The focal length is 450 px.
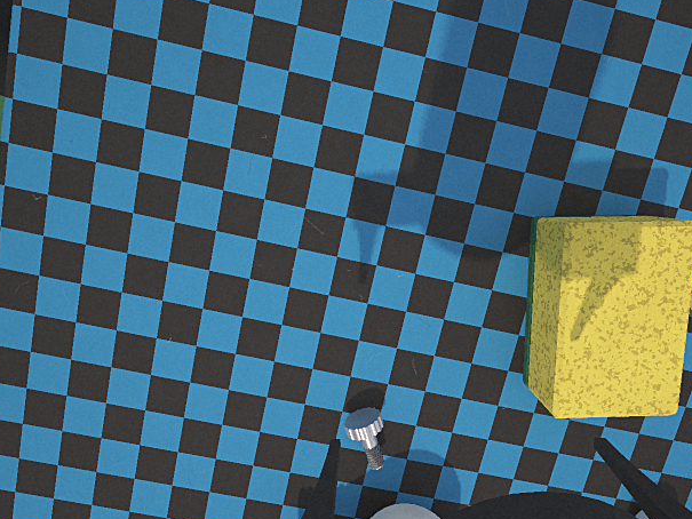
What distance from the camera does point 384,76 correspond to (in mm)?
205

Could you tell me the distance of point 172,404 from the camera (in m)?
0.232

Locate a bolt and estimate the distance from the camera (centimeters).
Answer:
(366, 431), 21.5 centimeters

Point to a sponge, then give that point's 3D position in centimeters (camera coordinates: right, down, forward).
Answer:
[607, 313], at (11.1, 2.3, 18.7)

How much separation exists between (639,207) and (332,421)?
187 millimetres

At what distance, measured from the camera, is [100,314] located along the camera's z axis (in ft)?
0.734

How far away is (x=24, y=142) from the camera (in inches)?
8.25

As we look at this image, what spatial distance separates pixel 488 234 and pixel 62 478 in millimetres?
253

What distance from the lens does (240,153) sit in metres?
0.211

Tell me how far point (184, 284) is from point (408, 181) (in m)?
0.119

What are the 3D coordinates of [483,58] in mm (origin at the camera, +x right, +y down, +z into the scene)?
(63, -92, 204)

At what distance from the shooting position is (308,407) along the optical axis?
23.3cm

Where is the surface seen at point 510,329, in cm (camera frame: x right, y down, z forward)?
(8.4, 3.6, 22.6)

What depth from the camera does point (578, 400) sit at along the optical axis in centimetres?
19.3

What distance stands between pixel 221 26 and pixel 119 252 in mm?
114

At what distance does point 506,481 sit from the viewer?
0.790 ft
